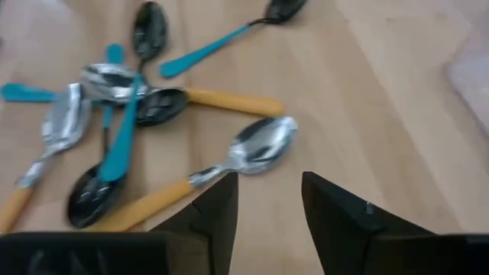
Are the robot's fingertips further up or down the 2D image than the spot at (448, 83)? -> The robot's fingertips are further down in the 2D image.
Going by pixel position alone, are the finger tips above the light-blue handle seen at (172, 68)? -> No.
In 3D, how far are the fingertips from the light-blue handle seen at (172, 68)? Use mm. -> Around 194 millimetres, I'd say.
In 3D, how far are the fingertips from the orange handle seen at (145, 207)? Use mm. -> Around 123 millimetres, I'd say.
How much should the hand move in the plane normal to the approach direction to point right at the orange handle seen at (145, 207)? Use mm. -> Shift 87 millimetres to the left and 60 millimetres down.
